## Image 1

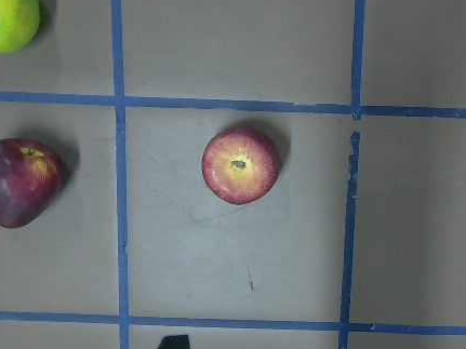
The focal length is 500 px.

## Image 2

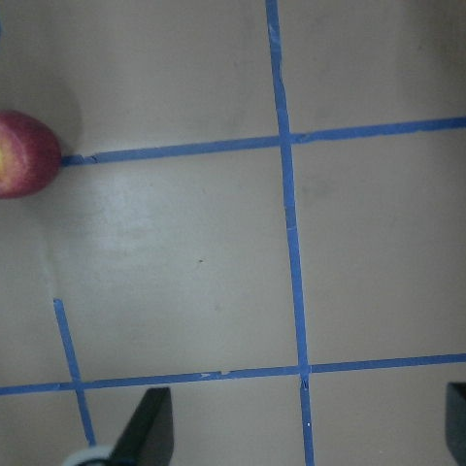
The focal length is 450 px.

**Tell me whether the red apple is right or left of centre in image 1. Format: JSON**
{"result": "left"}

